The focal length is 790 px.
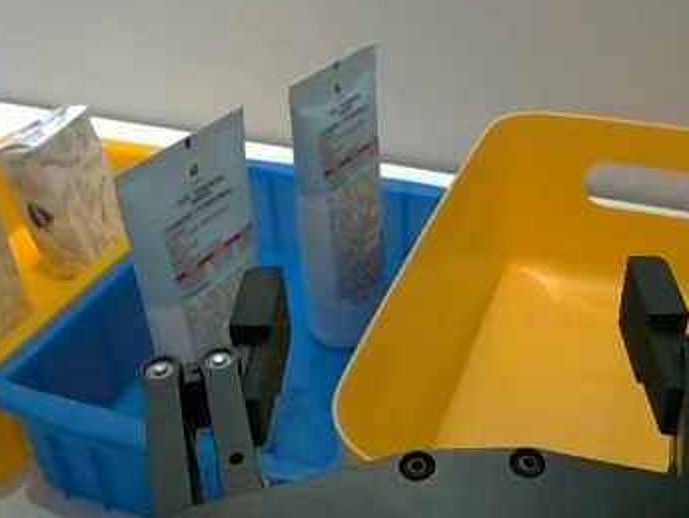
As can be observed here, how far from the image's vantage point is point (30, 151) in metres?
0.468

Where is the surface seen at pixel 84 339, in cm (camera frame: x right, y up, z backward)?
(-12.8, -3.9, -41.0)

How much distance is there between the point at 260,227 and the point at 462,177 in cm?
17.2

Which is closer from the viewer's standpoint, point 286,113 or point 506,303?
point 506,303

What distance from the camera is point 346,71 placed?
37.9 cm

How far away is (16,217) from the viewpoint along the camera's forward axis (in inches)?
22.35

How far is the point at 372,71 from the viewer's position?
0.390 meters

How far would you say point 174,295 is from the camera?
1.100 feet

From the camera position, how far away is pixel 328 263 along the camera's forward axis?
0.429m

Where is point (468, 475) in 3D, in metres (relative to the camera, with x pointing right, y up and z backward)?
(0.019, -0.032, -0.118)

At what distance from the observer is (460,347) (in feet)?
1.393

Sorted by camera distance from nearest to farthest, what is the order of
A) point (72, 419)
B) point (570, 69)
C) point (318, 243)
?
point (72, 419), point (318, 243), point (570, 69)

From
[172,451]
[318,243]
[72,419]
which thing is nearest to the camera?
[172,451]

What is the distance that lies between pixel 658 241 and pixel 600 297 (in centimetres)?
5.0

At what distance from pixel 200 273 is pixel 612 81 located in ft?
1.149

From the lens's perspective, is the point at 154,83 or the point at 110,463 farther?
the point at 154,83

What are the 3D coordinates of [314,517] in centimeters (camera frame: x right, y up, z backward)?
(-0.4, -3.6, -11.6)

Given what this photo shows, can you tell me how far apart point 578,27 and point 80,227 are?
36.2 cm

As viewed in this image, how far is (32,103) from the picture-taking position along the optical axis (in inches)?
31.73

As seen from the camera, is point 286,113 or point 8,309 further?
point 286,113

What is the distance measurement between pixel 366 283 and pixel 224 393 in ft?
1.011

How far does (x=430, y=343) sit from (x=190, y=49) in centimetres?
43.2

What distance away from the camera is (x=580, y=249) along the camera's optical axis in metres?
0.488
